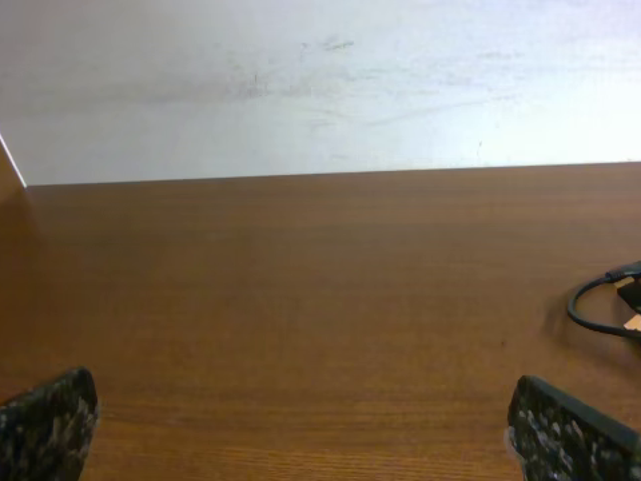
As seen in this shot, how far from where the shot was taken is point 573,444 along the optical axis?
75 mm

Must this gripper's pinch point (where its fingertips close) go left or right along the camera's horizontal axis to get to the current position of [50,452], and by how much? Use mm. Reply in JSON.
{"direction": "left", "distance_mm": 47}

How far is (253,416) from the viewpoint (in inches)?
11.55

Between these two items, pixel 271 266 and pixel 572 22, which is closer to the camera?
pixel 271 266

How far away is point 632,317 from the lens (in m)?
0.342

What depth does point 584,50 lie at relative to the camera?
0.521 meters

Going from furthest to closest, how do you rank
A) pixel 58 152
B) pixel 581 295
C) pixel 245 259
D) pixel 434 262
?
pixel 58 152 > pixel 245 259 > pixel 434 262 > pixel 581 295

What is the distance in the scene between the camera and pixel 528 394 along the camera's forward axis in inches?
3.53

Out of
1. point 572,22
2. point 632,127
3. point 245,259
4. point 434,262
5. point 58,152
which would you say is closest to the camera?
point 434,262

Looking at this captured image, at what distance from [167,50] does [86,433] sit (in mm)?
581

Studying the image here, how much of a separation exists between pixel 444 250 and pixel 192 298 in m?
0.254

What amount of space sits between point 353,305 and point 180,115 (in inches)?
15.80

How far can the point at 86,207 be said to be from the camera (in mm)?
613

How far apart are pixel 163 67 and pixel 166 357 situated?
41.2 centimetres

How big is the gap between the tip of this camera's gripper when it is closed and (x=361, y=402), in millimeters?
216

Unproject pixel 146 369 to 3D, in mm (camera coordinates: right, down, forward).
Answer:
(-138, 102, 338)

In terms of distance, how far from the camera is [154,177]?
673mm

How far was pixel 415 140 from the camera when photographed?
0.602 m

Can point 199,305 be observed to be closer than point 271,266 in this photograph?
Yes

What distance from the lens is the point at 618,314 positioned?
0.346 metres

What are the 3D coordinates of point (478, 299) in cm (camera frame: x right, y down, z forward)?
(13.6, 5.1, 37.6)

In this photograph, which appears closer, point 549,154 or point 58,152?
point 549,154

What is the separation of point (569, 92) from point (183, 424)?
57.3 cm

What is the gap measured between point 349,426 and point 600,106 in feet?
1.716

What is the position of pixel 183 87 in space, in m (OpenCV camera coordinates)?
(-0.189, -0.210, 0.592)

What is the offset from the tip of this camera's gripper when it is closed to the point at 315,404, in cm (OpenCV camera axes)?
(-0.1, 7.9, 20.3)

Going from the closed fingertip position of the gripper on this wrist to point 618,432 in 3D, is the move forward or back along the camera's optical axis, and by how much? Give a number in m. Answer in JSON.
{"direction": "back", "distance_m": 0.027}
